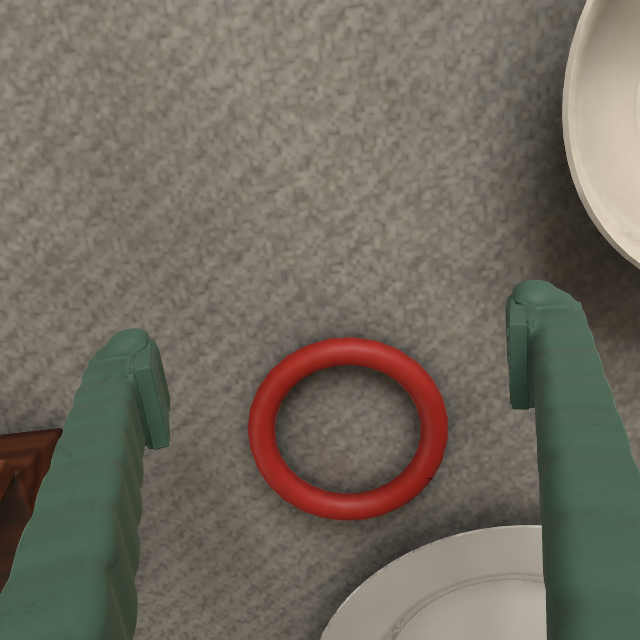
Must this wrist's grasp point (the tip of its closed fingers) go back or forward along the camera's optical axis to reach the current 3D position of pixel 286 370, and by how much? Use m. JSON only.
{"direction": "forward", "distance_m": 0.068}

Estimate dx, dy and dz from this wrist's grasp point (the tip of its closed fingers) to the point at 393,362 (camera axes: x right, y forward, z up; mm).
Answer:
(34, 65, -10)

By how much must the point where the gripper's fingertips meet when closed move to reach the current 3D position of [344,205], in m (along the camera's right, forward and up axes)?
(0.008, 0.057, 0.073)

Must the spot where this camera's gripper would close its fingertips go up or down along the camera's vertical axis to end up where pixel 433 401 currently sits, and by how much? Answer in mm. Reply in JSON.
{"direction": "down", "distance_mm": 32}

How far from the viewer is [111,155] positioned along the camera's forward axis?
286mm

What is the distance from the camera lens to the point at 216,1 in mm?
264

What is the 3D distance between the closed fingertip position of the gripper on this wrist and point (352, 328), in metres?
0.078

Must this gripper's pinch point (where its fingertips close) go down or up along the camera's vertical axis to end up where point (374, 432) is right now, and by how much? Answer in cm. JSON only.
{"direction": "down", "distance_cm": 5.4}

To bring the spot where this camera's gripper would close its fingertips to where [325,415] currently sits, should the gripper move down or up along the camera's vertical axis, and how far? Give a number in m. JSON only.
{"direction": "down", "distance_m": 0.044}

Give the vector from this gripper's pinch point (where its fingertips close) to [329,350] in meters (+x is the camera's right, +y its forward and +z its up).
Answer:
(0.000, 0.064, -0.004)

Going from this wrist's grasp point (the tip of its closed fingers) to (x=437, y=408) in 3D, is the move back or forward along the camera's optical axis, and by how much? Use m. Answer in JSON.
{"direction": "forward", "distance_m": 0.072}

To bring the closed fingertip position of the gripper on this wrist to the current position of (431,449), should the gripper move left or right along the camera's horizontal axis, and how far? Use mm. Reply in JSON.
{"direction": "right", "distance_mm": 58}

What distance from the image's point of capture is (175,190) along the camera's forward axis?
11.42 inches

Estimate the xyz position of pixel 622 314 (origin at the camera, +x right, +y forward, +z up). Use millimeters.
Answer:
(166, 303, 3)

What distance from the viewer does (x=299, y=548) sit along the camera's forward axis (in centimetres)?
35.2

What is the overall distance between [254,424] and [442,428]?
0.346ft

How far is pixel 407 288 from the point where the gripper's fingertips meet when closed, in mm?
86

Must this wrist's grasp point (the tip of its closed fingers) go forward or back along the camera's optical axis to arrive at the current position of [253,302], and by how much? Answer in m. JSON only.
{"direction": "forward", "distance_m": 0.073}

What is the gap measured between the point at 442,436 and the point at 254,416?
10.6 cm

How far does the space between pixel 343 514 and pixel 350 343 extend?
0.106 metres
